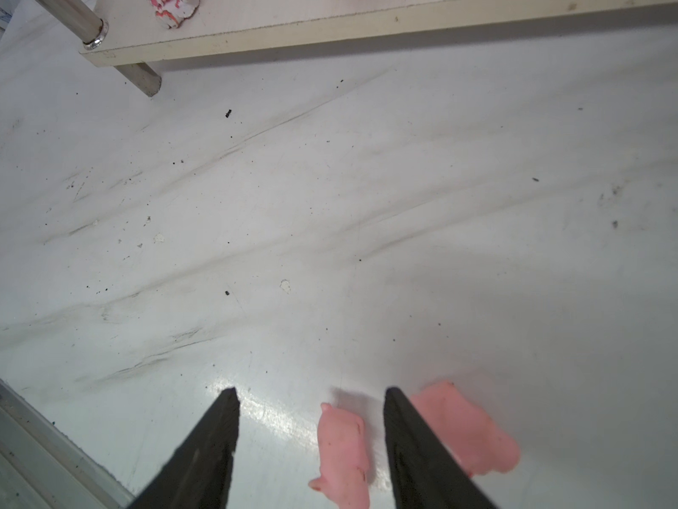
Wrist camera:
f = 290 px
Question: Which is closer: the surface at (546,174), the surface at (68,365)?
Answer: the surface at (546,174)

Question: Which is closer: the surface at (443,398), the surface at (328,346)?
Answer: the surface at (443,398)

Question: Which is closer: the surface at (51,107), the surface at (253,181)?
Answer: the surface at (253,181)

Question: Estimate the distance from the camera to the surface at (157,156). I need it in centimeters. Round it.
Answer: ~27 cm

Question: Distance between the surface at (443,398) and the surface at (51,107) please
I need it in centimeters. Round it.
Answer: ~54 cm

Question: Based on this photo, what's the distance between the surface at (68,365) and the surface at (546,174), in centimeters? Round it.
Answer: ~41 cm

